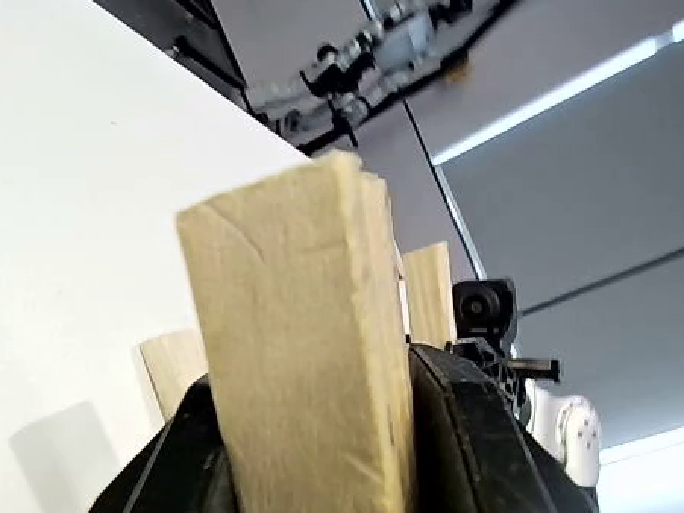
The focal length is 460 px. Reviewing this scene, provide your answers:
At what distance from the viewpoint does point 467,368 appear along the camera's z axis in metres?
0.075

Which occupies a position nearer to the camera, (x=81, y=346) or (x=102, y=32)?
(x=81, y=346)

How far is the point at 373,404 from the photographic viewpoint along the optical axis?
0.188 ft

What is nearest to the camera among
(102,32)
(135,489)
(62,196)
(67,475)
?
(135,489)

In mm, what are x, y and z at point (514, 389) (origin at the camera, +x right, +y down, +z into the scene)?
(113, 86, 288)

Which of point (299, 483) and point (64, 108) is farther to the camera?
point (64, 108)

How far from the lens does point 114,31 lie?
426 millimetres

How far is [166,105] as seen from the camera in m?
0.447

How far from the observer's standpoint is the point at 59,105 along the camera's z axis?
31.7 centimetres

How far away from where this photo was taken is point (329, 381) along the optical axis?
5.9 centimetres

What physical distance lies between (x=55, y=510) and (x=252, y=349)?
19.5 centimetres

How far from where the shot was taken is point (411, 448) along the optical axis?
66 mm

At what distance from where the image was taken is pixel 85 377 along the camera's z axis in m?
0.235

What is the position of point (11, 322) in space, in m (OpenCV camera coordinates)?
(-0.152, 0.031, 0.215)

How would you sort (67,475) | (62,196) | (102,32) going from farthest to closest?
(102,32) → (62,196) → (67,475)

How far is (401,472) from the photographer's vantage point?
0.058m

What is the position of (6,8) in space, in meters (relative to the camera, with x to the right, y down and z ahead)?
(-0.208, -0.152, 0.314)

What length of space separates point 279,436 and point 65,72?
14.24 inches

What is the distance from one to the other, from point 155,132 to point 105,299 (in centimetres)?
18.8

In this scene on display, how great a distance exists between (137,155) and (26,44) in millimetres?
89

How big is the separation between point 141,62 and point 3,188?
0.237 metres

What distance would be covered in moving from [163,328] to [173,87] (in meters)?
0.277

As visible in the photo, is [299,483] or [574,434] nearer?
[299,483]
